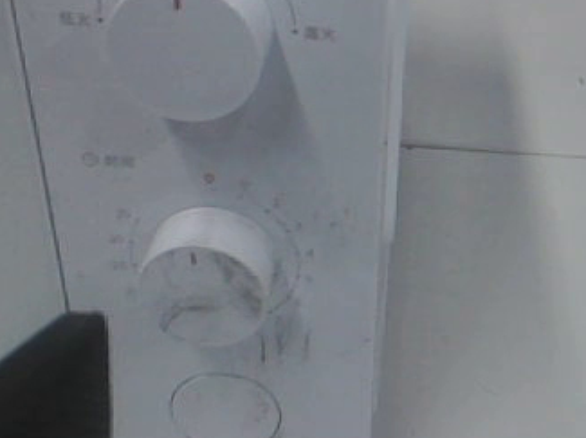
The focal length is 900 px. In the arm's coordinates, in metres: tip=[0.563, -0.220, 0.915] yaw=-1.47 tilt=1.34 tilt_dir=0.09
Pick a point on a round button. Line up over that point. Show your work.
Round button: at (222, 411)
Spot straight below the gripper: below the picture
Gap right in the picture ~ -0.038 m
Gap up in the picture ~ 0.111 m
Picture right, in the arm's axes = (cos(yaw), sin(yaw)) = (cos(-1.47), sin(-1.47)) = (0.101, -0.995)
Picture up, in the arm's axes = (-sin(yaw), cos(yaw)) = (0.995, 0.101)
Move = gap right * picture right + gap up * picture up = -0.038 * (0.101, -0.995) + 0.111 * (0.995, 0.101) = (0.107, 0.049) m
New position = tip + move = (0.563, -0.220) + (0.107, 0.049) = (0.670, -0.171) m
Length of the move = sqrt(0.107**2 + 0.049**2) = 0.118 m
Lined up before the move (within 0.02 m)? 0.118 >= 0.02, so no
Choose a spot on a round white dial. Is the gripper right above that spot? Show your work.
Round white dial: at (190, 24)
Spot straight below the gripper: below the picture
Gap right in the picture ~ -0.040 m
Gap up in the picture ~ 0.104 m
Picture right, in the arm's axes = (cos(yaw), sin(yaw)) = (cos(-1.47), sin(-1.47)) = (0.101, -0.995)
Picture up, in the arm's axes = (-sin(yaw), cos(yaw)) = (0.995, 0.101)
Move = gap right * picture right + gap up * picture up = -0.040 * (0.101, -0.995) + 0.104 * (0.995, 0.101) = (0.099, 0.050) m
New position = tip + move = (0.563, -0.220) + (0.099, 0.050) = (0.662, -0.170) m
Length of the move = sqrt(0.099**2 + 0.050**2) = 0.111 m
Lined up (within 0.02 m)? 0.111 >= 0.02, so no
